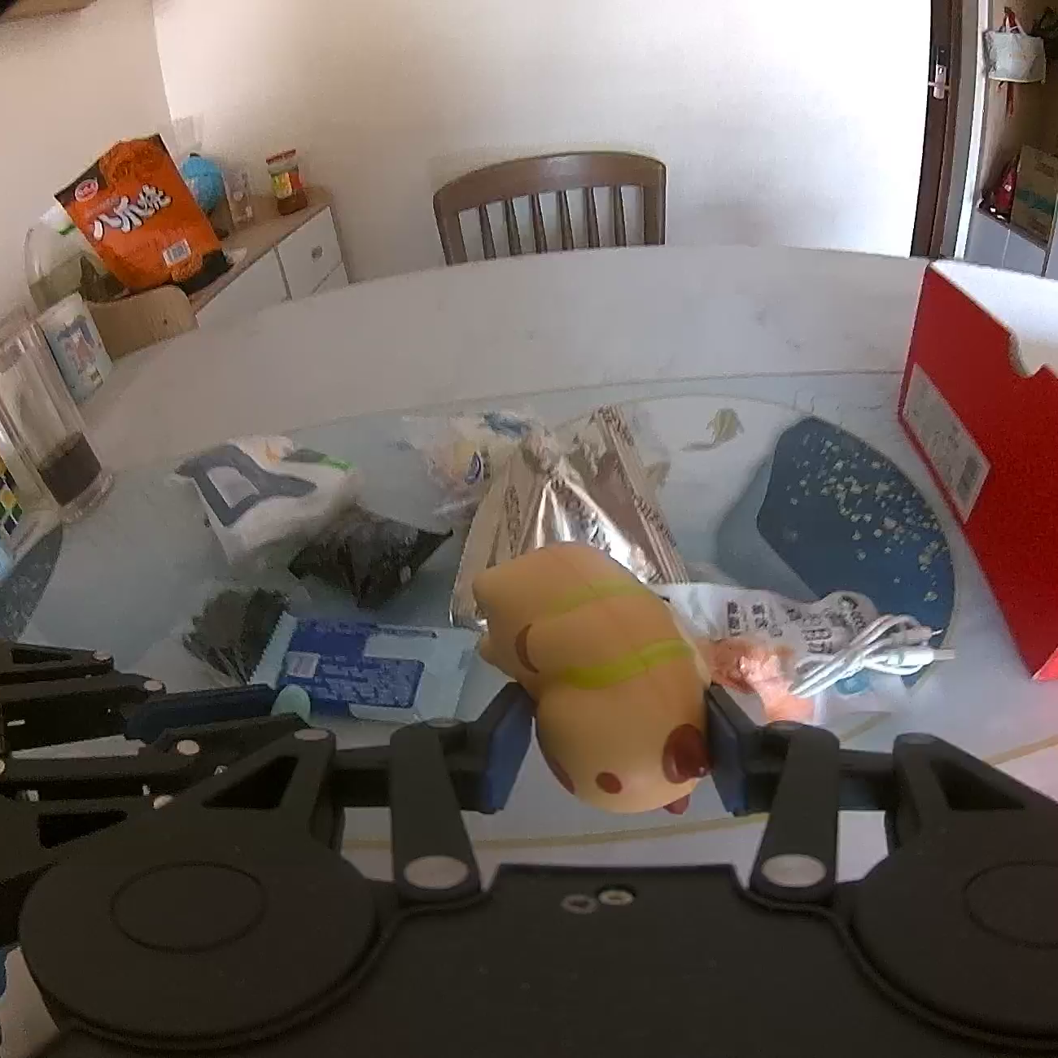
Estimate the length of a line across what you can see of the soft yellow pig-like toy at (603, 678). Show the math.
True size: about 3.7 cm
Endpoints: (537, 719), (680, 633)
Apparent size = sqrt((680 - 537)^2 + (719 - 633)^2) = 167 px
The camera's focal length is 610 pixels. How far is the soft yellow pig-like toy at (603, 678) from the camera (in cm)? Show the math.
Distance from the camera = focal length * true size / apparent size = 610 * 3.7 / 167 = 13.5 cm
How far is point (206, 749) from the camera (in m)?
0.14
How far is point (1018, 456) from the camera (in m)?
0.23
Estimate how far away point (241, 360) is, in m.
0.51
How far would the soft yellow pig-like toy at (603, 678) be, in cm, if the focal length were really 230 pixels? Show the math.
Distance from the camera = focal length * true size / apparent size = 230 * 3.7 / 167 = 5.1 cm
